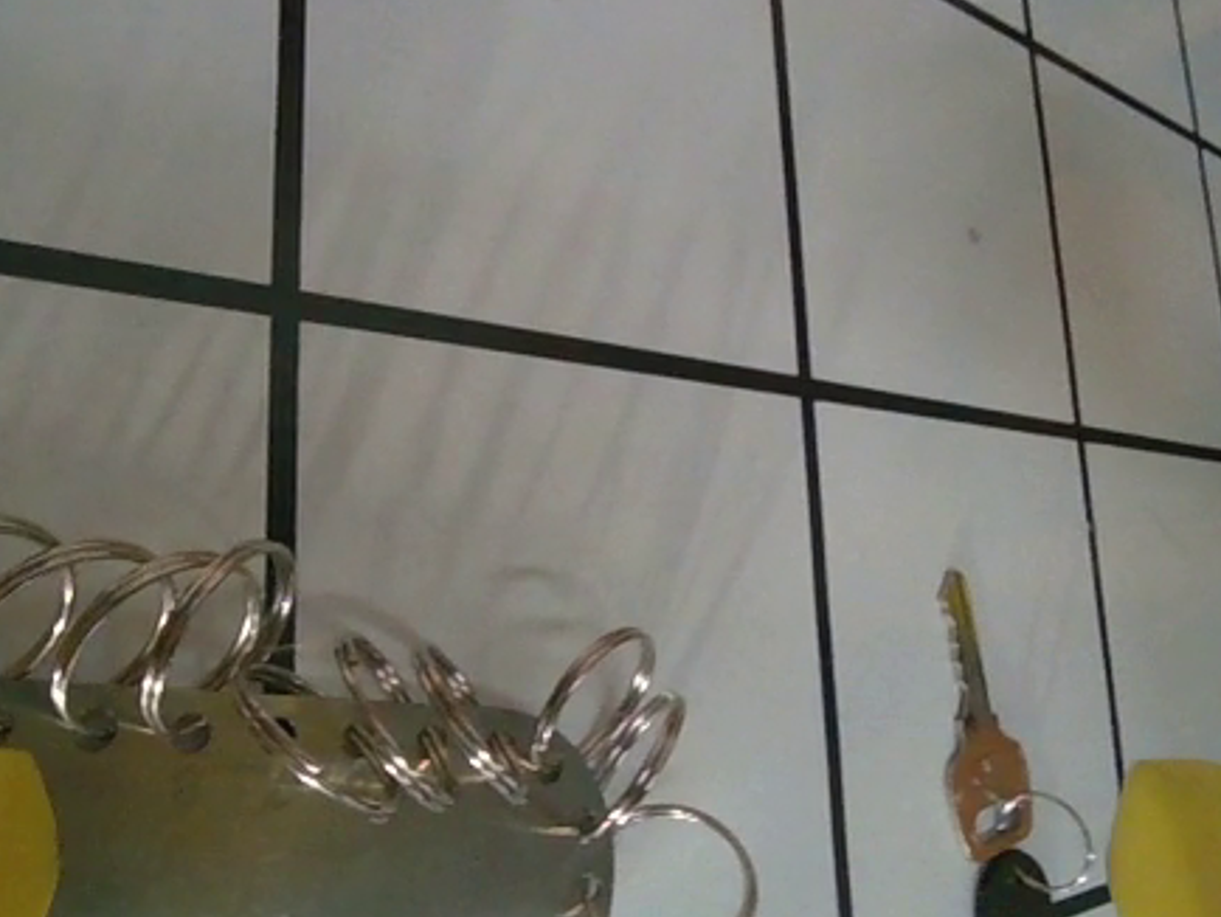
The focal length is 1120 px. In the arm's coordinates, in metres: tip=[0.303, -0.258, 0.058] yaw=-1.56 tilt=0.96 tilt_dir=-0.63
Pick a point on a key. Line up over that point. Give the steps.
Key: pixel (986, 772)
Where the gripper would land: (312, 779)
Offset right in the picture ~ 0.140 m
Offset up in the picture ~ -0.005 m
Picture right, in the arm's axes = (cos(yaw), sin(yaw)) = (cos(-1.56), sin(-1.56)) = (0.011, -1.000)
Picture up, in the arm's axes = (-sin(yaw), cos(yaw)) = (1.000, 0.011)
Move = offset right * picture right + offset up * picture up = 0.140 * (0.011, -1.000) + (-0.005) * (1.000, 0.011) = (-0.003, -0.140) m
New position = tip + move = (0.303, -0.258) + (-0.003, -0.140) = (0.300, -0.398) m
Distance to move = sqrt((-0.003)**2 + (-0.140)**2) = 0.140 m
Already lined up (within 0.02 m)? 0.140 >= 0.02, so no
